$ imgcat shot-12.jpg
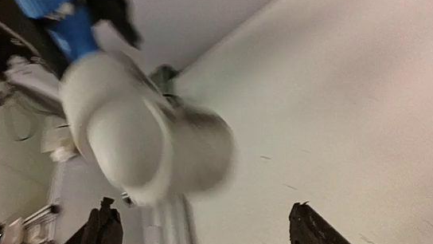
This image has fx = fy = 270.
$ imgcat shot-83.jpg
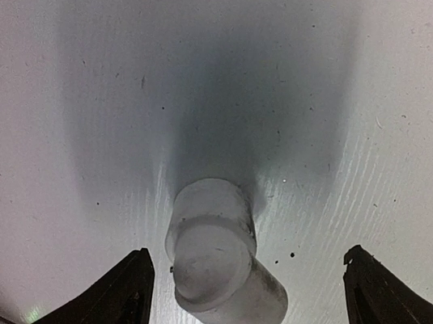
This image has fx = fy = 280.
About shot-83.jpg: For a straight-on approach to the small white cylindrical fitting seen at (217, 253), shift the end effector 1.2 centimeters left and 1.4 centimeters up.
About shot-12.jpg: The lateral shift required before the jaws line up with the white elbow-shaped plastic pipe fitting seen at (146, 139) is 1.9 centimeters left.
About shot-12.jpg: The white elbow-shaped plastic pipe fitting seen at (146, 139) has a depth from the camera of 7.9 centimeters.
